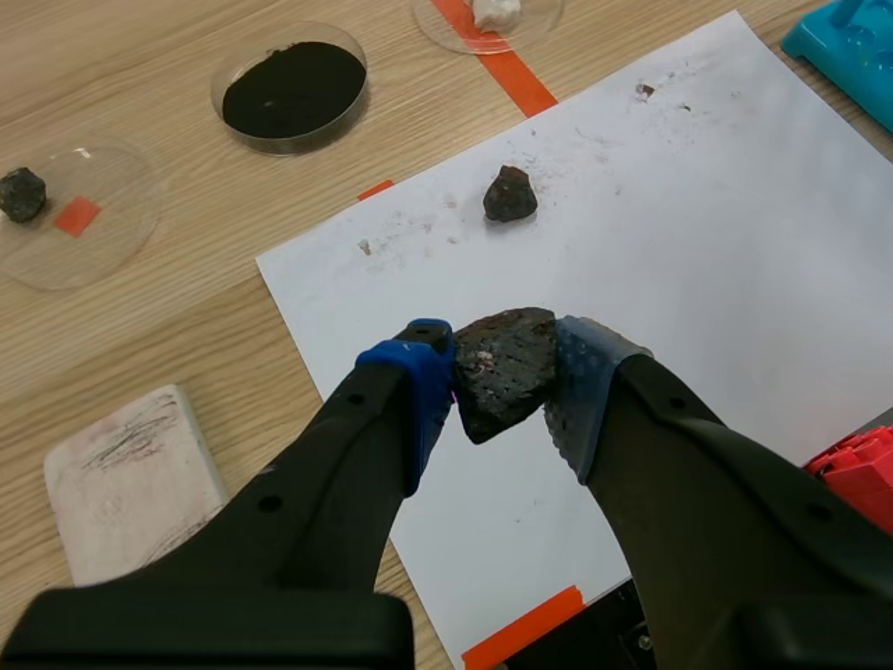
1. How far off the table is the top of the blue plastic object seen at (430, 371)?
It reaches 4.8 inches.
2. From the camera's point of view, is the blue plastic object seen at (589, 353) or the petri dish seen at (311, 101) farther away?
It would be the petri dish.
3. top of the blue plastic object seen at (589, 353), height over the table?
Its top is 4.9 inches up.
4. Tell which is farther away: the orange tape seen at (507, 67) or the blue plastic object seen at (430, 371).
I think the orange tape.
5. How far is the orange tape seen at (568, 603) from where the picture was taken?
That's 8.0 inches.
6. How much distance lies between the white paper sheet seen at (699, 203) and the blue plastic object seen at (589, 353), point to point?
That's roughly 7.5 inches.
